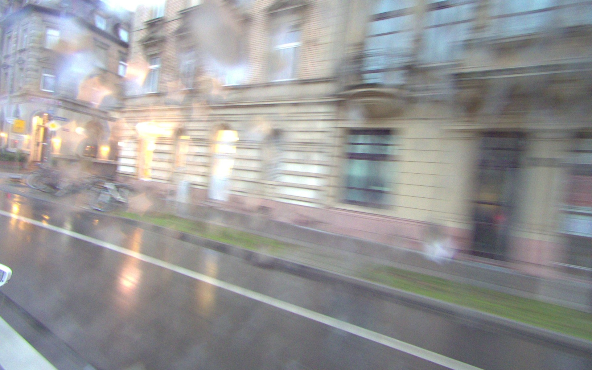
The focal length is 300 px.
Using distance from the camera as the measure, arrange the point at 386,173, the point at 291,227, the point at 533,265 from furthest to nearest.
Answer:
the point at 291,227
the point at 386,173
the point at 533,265

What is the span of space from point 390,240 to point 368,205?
1308mm

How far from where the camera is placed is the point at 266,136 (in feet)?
40.9

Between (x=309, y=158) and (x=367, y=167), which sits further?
(x=309, y=158)

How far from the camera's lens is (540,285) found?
679 cm

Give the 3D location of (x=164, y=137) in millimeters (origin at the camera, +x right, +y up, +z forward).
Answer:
(-6864, 2794, 15735)

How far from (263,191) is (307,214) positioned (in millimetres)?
2506

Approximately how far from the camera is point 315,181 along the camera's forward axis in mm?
11074

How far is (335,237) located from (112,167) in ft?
98.5

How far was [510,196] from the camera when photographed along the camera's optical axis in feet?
27.1

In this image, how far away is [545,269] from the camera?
23.6 feet

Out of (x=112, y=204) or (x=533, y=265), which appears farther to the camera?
(x=112, y=204)

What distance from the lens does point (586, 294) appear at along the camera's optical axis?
6.16 m

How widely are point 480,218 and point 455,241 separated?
1141 mm

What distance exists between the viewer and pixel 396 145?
32.0 ft

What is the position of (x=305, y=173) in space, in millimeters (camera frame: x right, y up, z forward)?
(299, 690, 11237)

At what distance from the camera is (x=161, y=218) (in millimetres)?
9861

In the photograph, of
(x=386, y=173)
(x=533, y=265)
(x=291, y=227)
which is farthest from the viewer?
(x=291, y=227)

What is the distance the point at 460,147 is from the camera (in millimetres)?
8323

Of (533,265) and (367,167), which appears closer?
(533,265)

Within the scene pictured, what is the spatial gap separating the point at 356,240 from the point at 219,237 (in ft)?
14.0

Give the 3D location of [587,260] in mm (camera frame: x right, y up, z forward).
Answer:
(7073, -1574, 7417)

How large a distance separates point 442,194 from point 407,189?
0.96 m
